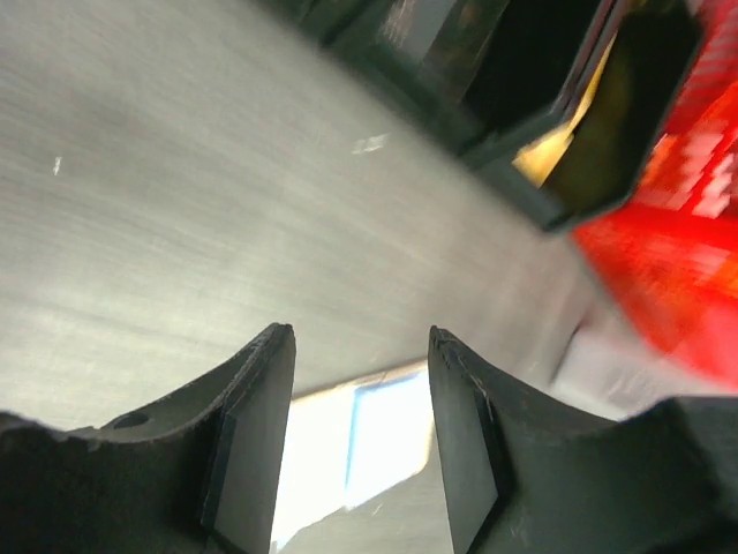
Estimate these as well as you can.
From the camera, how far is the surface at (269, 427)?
~11.0 cm
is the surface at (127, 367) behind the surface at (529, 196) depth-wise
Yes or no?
no
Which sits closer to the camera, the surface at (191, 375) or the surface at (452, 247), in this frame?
the surface at (191, 375)
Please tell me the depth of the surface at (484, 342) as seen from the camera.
~39.9 cm
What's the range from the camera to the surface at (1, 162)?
~17.2 cm
